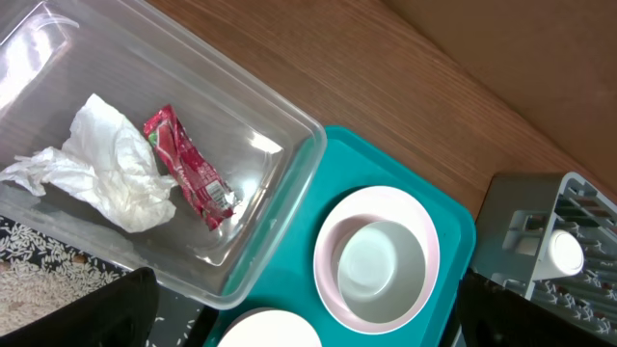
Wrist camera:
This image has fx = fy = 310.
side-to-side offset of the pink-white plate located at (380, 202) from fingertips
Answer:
I'd say 3.7 inches right.
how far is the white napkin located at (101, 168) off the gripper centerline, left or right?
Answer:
Maybe 7.5 inches left.
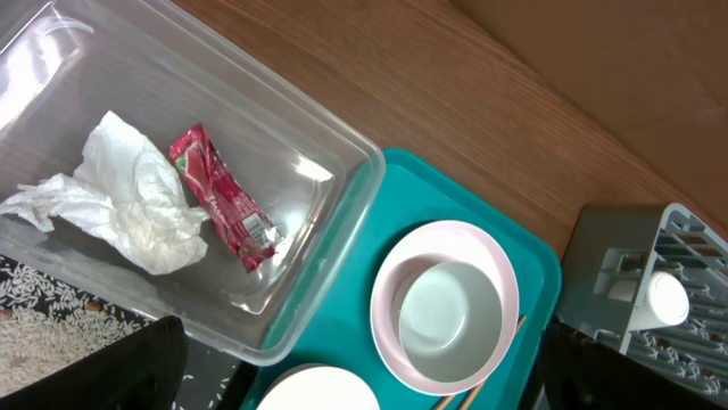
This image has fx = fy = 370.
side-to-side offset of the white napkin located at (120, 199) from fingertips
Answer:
I'd say 7.5 inches left.
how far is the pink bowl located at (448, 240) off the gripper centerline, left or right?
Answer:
Maybe 3.7 inches right.
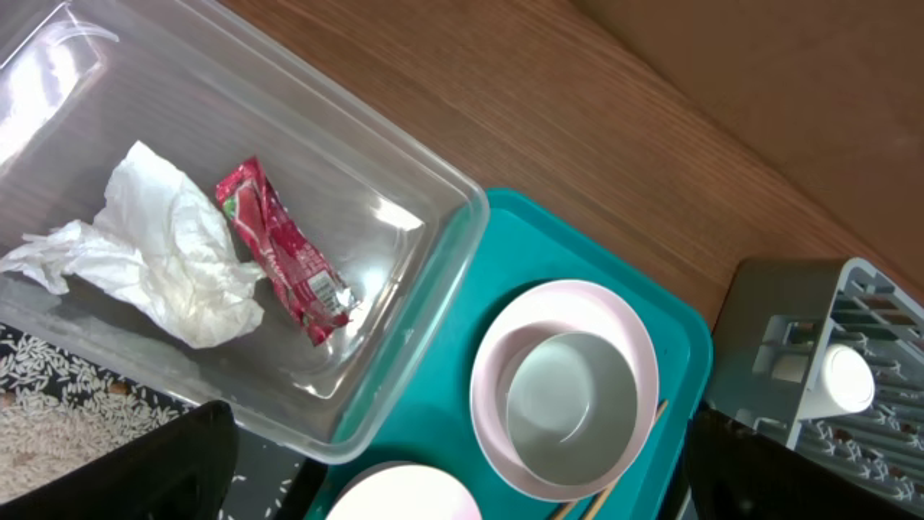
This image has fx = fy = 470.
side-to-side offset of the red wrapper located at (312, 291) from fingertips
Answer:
I'd say 4.3 inches left.
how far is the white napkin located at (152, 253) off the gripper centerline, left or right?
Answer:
Maybe 7.5 inches left.
